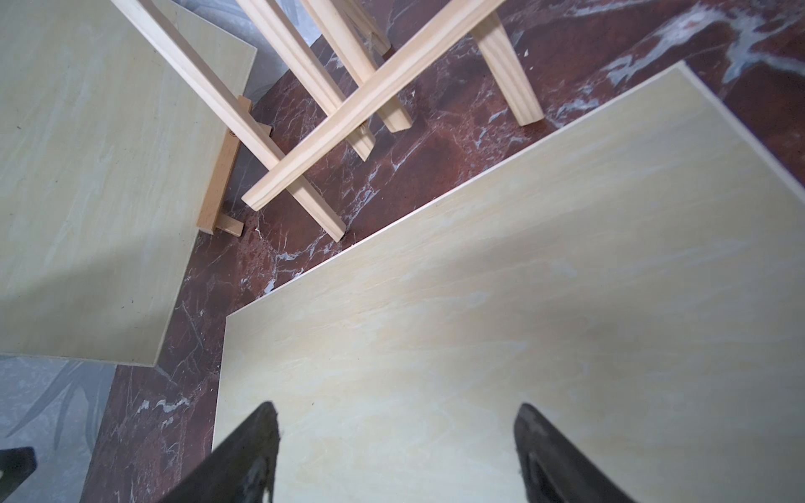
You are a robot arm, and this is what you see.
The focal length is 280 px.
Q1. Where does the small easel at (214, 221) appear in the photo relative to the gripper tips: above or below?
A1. above

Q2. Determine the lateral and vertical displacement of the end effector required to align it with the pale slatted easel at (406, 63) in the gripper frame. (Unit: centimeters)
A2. right by 0.6, up by 10.5

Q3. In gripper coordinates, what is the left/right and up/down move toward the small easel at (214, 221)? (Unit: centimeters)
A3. left by 24.0, down by 4.4

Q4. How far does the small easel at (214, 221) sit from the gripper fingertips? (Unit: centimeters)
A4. 37.9

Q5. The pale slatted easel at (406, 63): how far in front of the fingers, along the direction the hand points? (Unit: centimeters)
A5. 12.0

